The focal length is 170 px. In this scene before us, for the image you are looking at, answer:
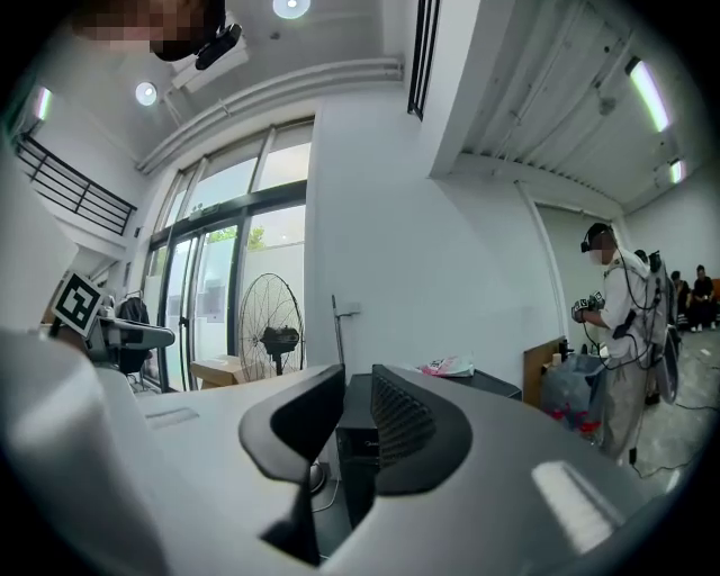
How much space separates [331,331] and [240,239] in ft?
5.011

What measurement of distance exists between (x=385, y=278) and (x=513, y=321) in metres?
1.098

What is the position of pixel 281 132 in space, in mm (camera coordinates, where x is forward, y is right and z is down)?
(2204, -1286, -2553)

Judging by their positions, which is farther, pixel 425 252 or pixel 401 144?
pixel 401 144

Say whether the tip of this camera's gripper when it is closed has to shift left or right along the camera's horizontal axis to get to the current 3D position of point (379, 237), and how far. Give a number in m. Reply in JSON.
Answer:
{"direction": "right", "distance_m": 0.179}

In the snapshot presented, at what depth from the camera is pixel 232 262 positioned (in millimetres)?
1649

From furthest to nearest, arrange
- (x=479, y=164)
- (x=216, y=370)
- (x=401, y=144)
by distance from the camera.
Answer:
(x=401, y=144) → (x=479, y=164) → (x=216, y=370)

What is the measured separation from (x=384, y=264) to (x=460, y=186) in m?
1.083

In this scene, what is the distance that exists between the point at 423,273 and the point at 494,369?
92.8 cm

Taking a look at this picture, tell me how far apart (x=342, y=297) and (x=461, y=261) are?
3.107 ft

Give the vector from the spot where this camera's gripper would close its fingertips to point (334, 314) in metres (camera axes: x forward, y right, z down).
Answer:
(1.046, -0.148, 0.174)

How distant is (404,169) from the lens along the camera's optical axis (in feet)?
4.580

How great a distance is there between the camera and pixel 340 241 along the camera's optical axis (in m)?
1.299

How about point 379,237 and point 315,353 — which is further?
point 379,237

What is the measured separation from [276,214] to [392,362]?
6.231 feet

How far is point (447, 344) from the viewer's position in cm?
107.2

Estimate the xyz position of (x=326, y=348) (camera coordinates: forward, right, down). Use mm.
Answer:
(1138, -213, 468)

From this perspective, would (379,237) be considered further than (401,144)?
No

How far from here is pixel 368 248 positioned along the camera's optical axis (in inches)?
49.85

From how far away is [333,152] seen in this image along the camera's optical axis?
4.994 ft

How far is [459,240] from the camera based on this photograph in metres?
1.217

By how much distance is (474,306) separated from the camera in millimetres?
1106

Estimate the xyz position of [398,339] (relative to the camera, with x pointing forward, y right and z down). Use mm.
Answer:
(1114, 285, 396)

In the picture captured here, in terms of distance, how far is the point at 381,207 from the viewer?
132.7 cm

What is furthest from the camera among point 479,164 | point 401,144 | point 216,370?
point 401,144

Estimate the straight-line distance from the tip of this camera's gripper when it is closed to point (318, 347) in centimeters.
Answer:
114.5

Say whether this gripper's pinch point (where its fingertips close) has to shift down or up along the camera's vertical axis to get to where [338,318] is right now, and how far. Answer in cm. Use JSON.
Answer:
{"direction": "down", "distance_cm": 20.5}
